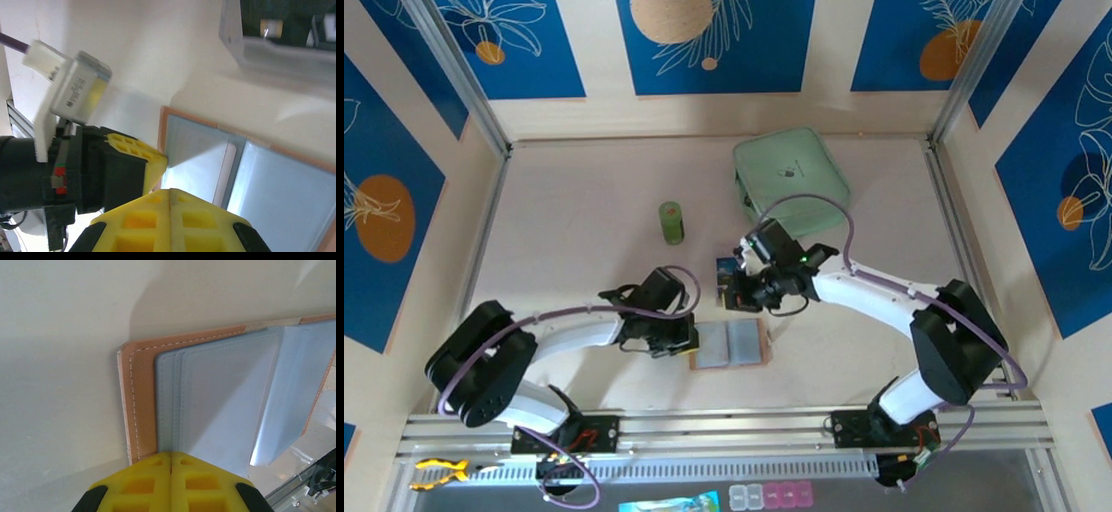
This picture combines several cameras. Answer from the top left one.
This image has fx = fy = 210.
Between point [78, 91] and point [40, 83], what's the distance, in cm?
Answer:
31.9 cm
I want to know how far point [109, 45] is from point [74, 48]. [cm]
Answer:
7.9 cm
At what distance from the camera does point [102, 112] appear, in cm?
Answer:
27.2 cm
